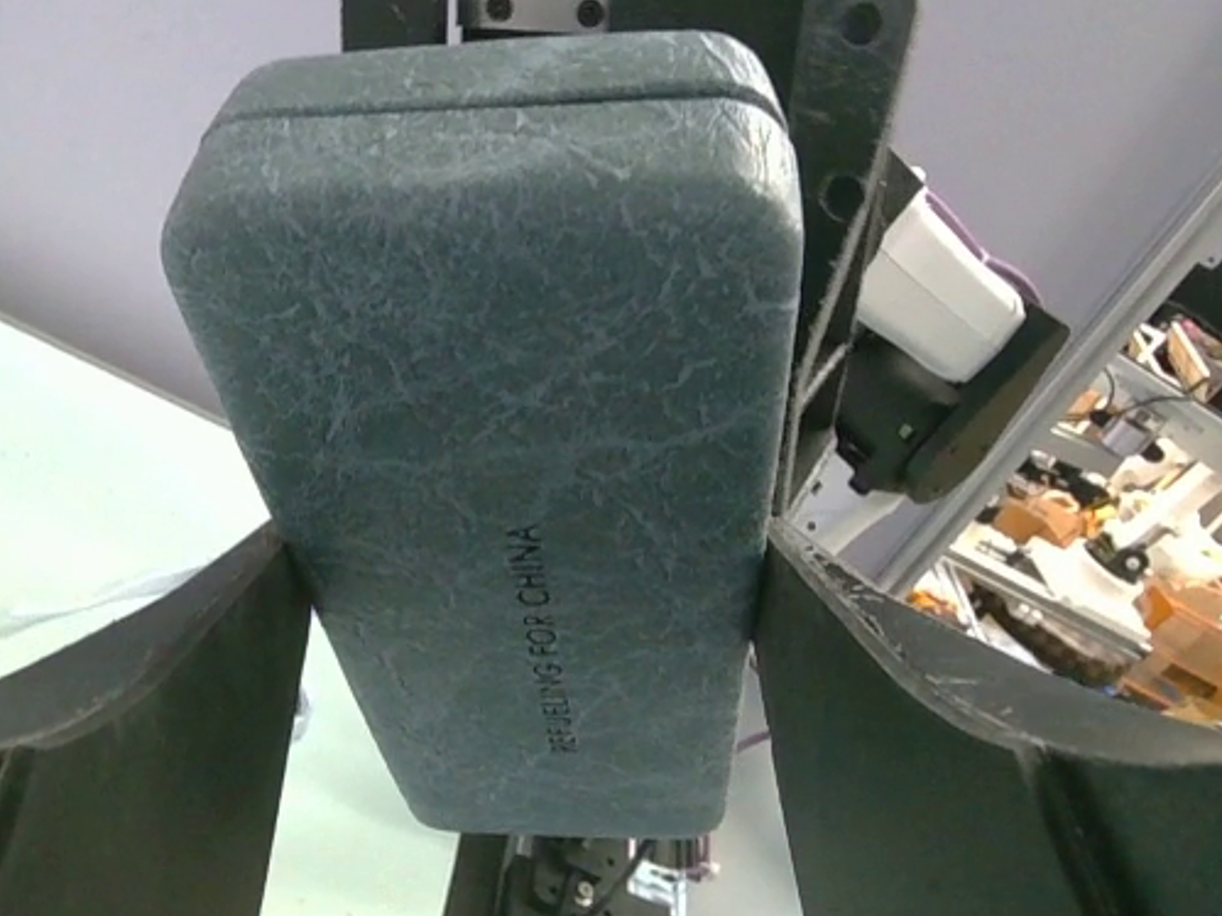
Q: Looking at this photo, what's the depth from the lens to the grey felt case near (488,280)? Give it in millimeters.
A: About 102 mm
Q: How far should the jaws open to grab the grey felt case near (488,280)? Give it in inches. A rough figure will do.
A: About 3 in
